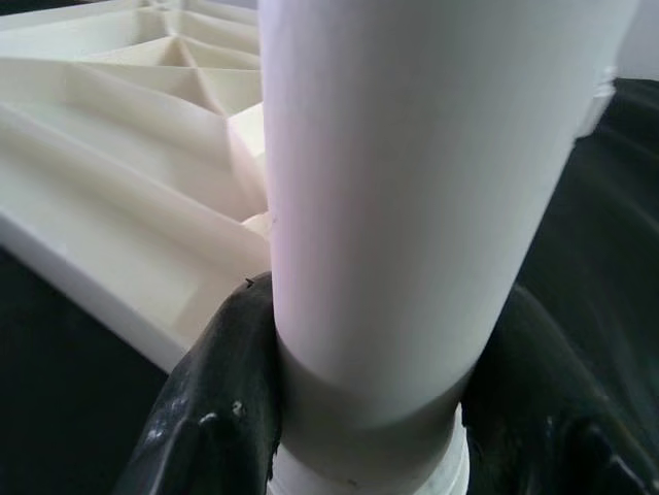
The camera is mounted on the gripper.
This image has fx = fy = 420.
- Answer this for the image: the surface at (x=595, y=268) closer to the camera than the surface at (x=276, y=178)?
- no
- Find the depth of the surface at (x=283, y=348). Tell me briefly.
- Roughly 2.5 inches from the viewpoint.
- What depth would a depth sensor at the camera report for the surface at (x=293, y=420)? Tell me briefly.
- 2.7 inches or so.
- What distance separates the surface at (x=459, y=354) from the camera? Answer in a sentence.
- The camera is 2.3 inches from the surface at (x=459, y=354).
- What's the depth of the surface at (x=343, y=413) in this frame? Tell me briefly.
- Somewhere near 2.5 inches.
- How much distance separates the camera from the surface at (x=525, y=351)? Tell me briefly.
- Estimated at 2.4 inches.
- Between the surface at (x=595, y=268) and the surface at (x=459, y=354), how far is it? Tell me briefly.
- Looks like 7.1 inches.
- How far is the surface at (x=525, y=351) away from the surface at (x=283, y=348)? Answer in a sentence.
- My estimate is 1.4 inches.
